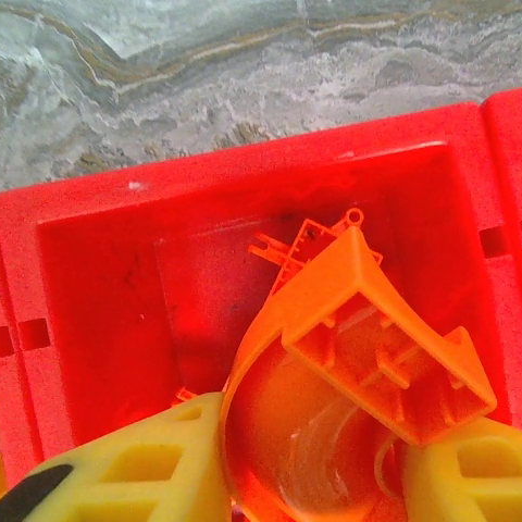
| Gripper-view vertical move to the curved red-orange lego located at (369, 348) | up |
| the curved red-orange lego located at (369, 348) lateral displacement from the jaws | 0.9cm to the right |
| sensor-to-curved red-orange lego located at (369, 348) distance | 7.0cm |
